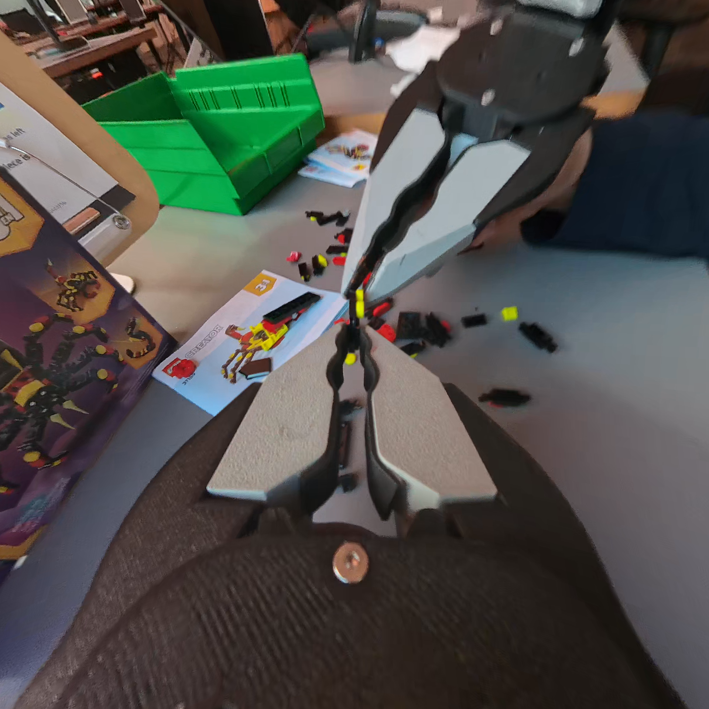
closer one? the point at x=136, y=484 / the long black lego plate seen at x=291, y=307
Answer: The point at x=136, y=484
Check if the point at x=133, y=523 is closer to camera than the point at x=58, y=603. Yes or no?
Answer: Yes
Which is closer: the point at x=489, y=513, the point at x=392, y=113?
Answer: The point at x=489, y=513
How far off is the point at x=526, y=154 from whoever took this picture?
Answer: 13.6 cm
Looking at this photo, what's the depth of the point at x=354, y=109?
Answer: 45.6 cm
